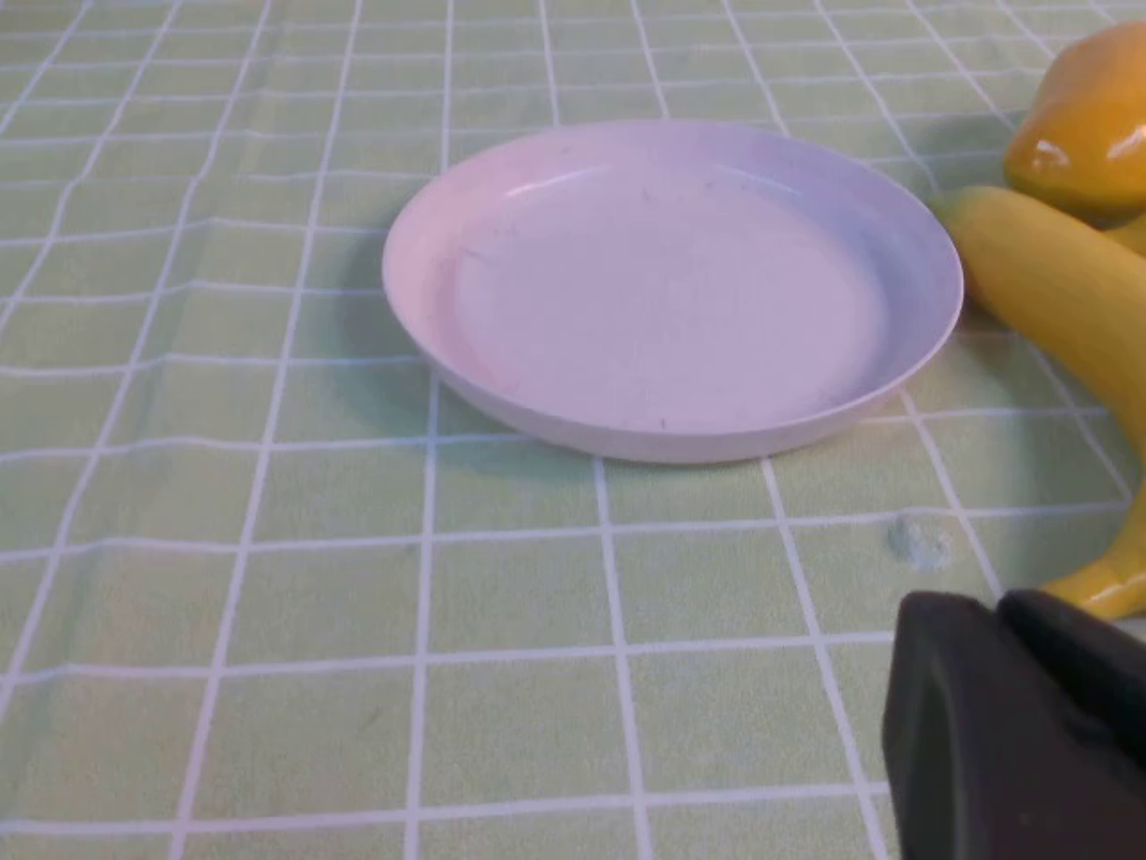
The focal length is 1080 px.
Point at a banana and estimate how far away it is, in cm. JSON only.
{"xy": [1057, 289], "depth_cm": 32.9}
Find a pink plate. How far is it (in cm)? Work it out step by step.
Position in the image: (672, 289)
Edges: (385, 292), (962, 292)
Apparent span = 962 − 385 = 577 px
Physical span ≈ 18.1 cm
Depth = focal length × physical span / apparent span = 1080 × 18.1 / 577 = 33.9 cm
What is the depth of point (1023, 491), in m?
0.299
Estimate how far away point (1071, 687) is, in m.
0.090
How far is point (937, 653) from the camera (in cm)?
9.8
